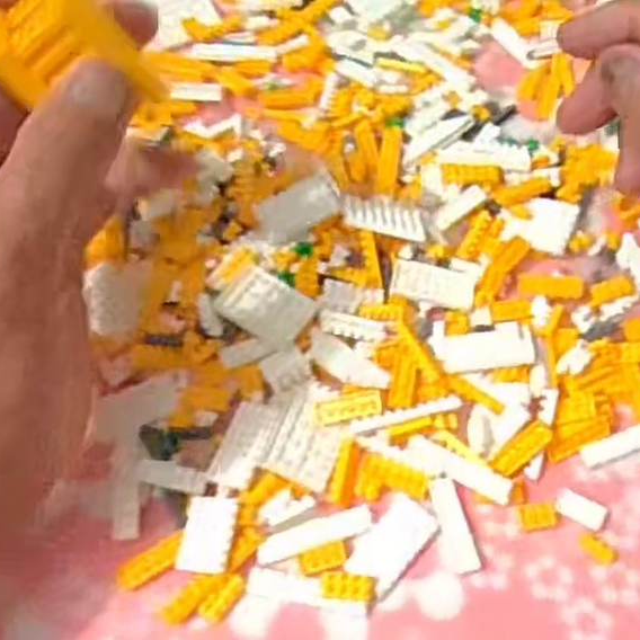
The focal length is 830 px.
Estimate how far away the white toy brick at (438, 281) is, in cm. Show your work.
Edges: (392, 275), (474, 293)
True size ≈ 3.3 cm
Size in the image = √((474 − 392)² + (293 − 275)²) = 84 px
Depth = focal length × true size / size in the image = 830 × 3.3 / 84 = 32.6 cm
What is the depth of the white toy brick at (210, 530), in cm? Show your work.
Edges: (216, 497), (199, 573)
True size ≈ 2.6 cm
Size in the image = √((216 − 199)² + (573 − 497)²) = 78 px
Depth = focal length × true size / size in the image = 830 × 2.6 / 78 = 27.7 cm
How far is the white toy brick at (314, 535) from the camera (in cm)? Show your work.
Edges: (256, 553), (371, 515)
True size ≈ 4.1 cm
Size in the image = √((371 − 256)² + (553 − 515)²) = 121 px
Depth = focal length × true size / size in the image = 830 × 4.1 / 121 = 28.1 cm
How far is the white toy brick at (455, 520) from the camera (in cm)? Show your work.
Edges: (436, 478), (467, 573)
True size ≈ 3.4 cm
Size in the image = √((467 − 436)² + (573 − 478)²) = 100 px
Depth = focal length × true size / size in the image = 830 × 3.4 / 100 = 28.2 cm
